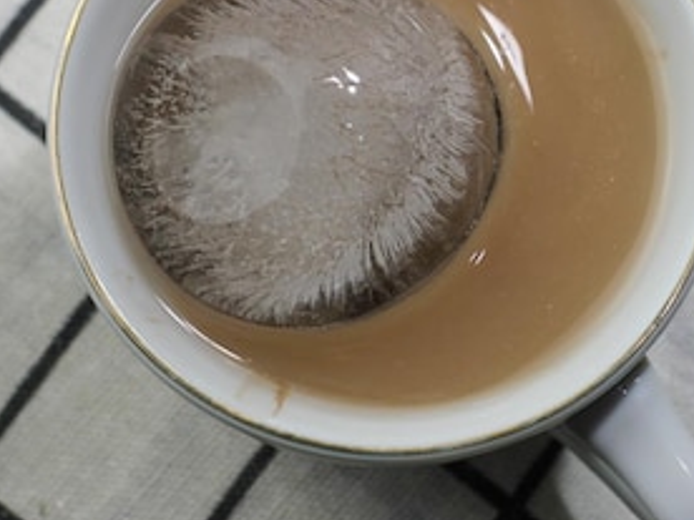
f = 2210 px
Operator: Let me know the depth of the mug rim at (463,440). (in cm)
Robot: 28.1 cm
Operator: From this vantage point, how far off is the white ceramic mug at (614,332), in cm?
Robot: 28.8 cm
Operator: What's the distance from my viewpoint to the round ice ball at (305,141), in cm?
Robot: 28.9 cm
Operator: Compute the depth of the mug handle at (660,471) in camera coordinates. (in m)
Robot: 0.285 m
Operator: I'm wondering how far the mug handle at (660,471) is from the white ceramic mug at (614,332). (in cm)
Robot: 1.9 cm
